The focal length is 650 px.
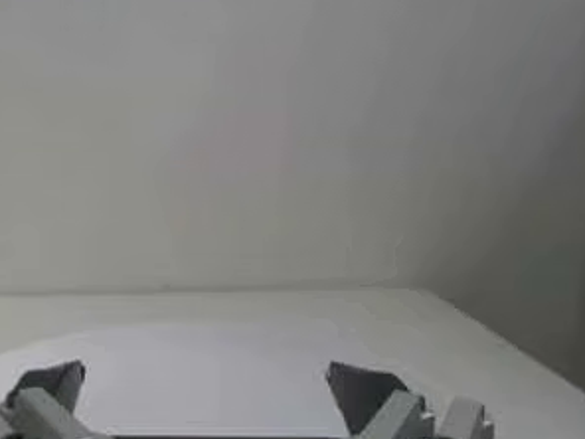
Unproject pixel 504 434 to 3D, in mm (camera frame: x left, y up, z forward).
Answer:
(-127, -131, 421)

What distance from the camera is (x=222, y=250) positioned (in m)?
0.669

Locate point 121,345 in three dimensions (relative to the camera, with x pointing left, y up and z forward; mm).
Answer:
(126, -93, 463)

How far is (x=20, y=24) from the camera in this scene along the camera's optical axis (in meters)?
0.574

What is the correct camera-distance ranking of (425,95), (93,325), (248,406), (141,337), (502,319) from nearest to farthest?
(248,406) < (141,337) < (93,325) < (425,95) < (502,319)

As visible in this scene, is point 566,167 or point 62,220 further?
point 566,167

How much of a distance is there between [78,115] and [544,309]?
550 mm

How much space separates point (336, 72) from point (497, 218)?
0.238 meters

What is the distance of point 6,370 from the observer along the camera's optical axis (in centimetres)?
39.4

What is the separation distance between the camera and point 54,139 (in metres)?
0.603

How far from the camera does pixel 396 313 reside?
63.6 cm

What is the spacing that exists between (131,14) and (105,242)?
224 millimetres

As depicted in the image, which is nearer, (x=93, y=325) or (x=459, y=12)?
(x=93, y=325)

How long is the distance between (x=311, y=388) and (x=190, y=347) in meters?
0.092

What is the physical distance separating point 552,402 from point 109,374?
30.1cm

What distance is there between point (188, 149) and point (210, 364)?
9.97 inches

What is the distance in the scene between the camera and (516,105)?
0.716 m

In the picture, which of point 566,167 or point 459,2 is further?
point 566,167

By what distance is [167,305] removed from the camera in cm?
61.6

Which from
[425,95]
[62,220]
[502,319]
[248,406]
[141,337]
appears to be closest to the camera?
[248,406]

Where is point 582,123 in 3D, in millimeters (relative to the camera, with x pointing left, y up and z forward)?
(-296, 100, 738)

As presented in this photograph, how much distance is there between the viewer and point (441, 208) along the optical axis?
2.362 feet

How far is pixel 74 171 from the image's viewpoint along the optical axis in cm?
61.4
